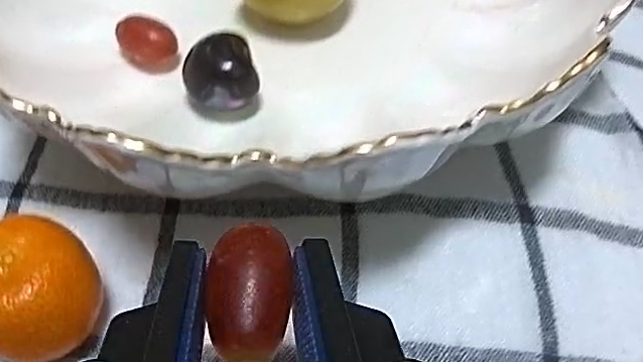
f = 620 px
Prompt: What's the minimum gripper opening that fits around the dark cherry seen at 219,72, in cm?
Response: 2.5 centimetres

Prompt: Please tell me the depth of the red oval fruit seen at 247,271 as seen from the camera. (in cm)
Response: 11.6 centimetres

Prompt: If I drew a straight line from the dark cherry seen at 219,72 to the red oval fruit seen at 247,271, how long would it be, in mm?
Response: 105 millimetres

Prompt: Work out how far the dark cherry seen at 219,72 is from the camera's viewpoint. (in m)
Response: 0.212 metres

